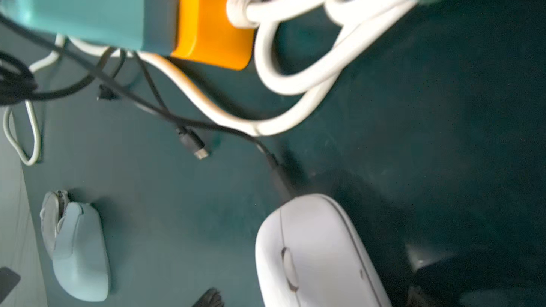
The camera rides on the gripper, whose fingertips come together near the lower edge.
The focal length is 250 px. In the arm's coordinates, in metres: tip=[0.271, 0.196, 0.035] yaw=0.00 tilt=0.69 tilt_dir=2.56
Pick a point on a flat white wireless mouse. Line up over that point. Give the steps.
Flat white wireless mouse: at (324, 283)
Spot straight below the gripper: (311, 304)
Gap right in the picture ≈ 0.008 m
Gap up in the picture ≈ 0.012 m
Picture right, in the arm's axes = (cos(yaw), sin(yaw)) = (cos(0.00), sin(0.00)) = (1.000, 0.000)
Picture up, in the arm's axes = (-sin(yaw), cos(yaw)) = (0.000, 1.000)
Move = gap right × picture right + gap up × picture up = 0.008 × (1.000, 0.000) + 0.012 × (0.000, 1.000) = (0.008, 0.012) m
Target = tip + move = (0.271, 0.196) + (0.008, 0.012) = (0.279, 0.208) m
Distance to move = √(0.008² + 0.012²) = 0.014 m
Lined up already (within 0.02 m)? 0.014 < 0.02, so yes
